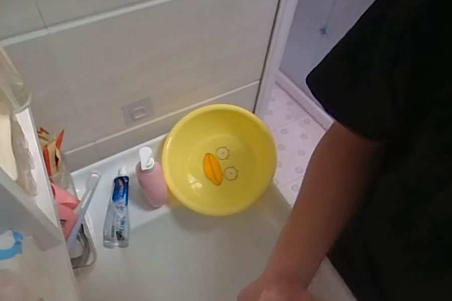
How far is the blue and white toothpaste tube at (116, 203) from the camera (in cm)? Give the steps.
Opposite edges: (121, 167), (121, 248)
Physical size ~ 17.0 cm
Size in the image = 248 - 167 = 81 px
Focal length ~ 330 px
Distance from the camera = focal length * physical size / size in the image = 330 * 17.0 / 81 = 69.3 cm
